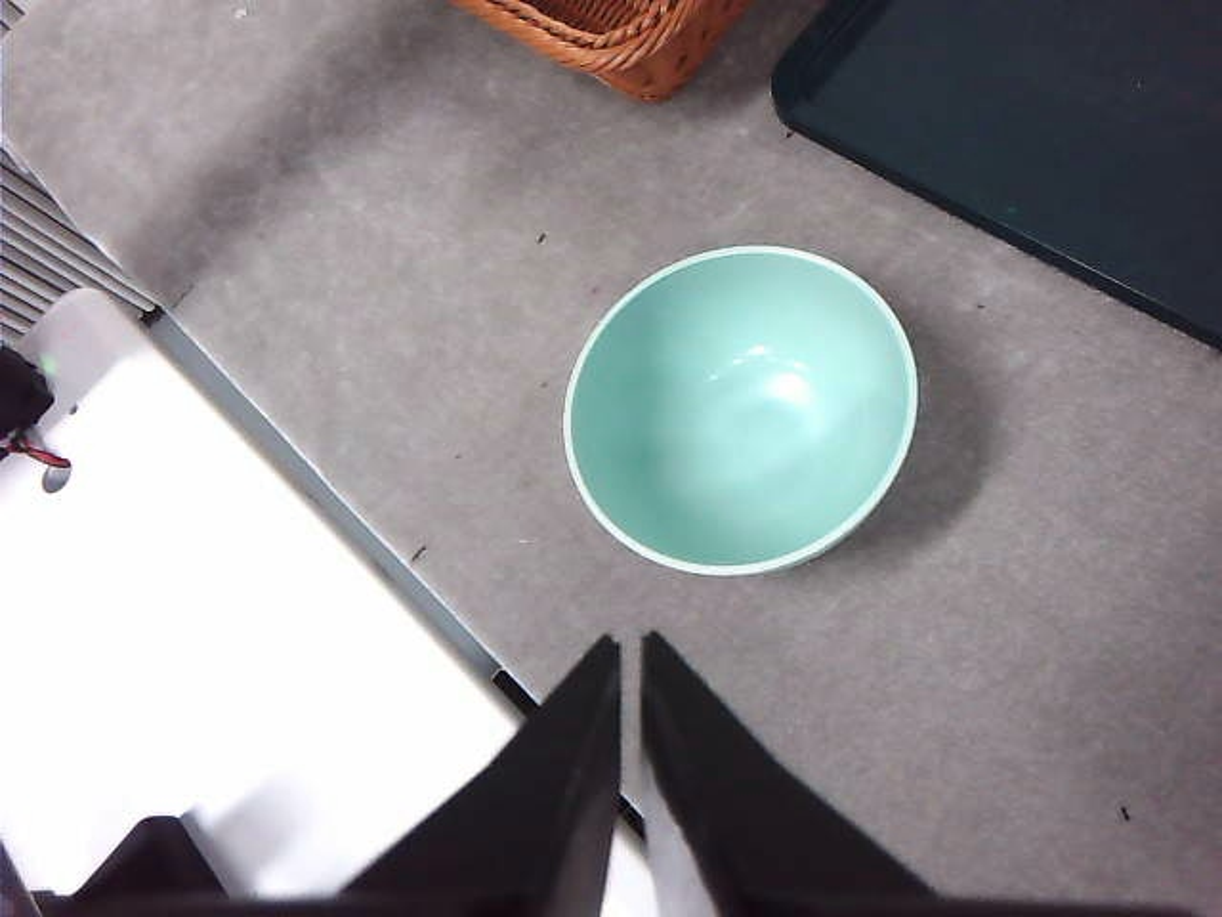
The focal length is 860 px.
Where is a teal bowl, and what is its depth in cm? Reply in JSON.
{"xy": [743, 409], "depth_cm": 33.9}
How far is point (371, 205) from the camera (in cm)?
44.9
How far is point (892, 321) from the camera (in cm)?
26.0
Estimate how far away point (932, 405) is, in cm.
32.5
